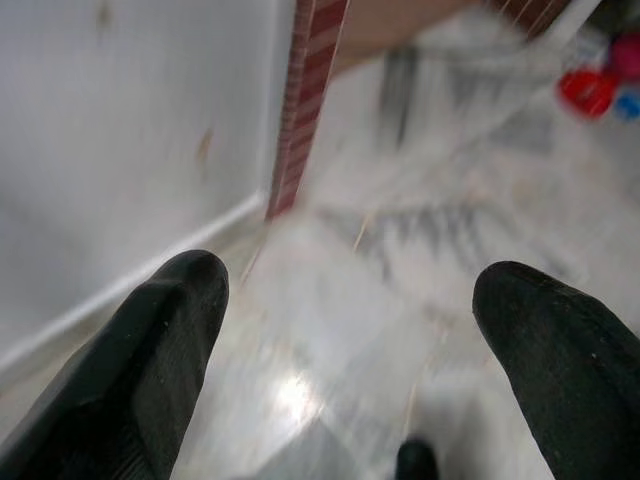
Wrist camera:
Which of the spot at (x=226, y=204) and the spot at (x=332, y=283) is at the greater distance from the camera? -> The spot at (x=332, y=283).
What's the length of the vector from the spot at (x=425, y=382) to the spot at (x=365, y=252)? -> 26.1 cm.
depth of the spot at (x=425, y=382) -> 71.4 cm.
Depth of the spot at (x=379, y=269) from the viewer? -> 79.1 cm.
